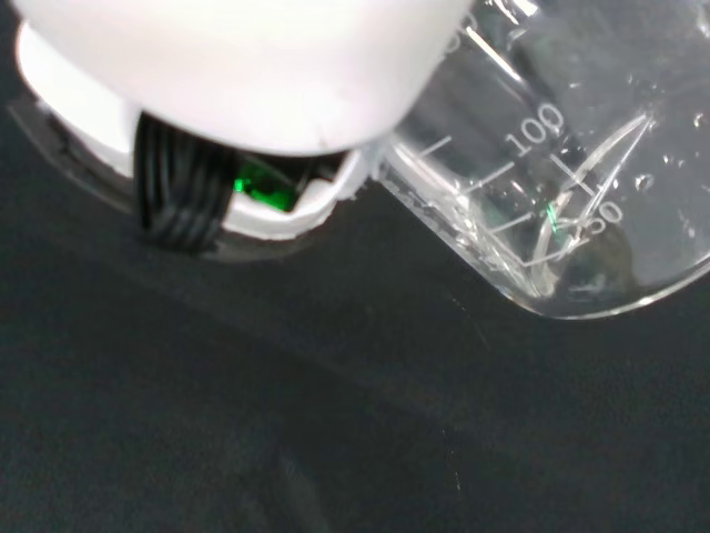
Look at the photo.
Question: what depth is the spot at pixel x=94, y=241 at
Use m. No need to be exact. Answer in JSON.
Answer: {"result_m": 0.25}

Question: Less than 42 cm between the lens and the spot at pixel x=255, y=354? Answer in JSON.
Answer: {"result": true}

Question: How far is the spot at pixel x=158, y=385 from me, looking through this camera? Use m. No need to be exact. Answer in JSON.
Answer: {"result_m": 0.24}

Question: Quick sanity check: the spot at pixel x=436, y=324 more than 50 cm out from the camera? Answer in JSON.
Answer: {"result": false}

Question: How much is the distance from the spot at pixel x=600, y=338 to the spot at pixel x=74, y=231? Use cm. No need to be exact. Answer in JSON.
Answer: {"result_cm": 21}

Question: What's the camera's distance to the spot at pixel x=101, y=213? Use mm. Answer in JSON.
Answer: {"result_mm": 249}

